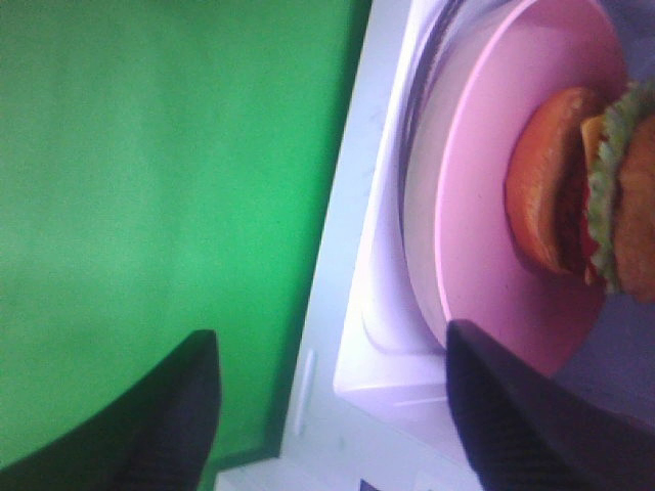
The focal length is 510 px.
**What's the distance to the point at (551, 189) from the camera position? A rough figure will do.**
0.27 m

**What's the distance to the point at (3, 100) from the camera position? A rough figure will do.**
0.17 m

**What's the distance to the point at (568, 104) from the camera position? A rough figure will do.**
0.27 m

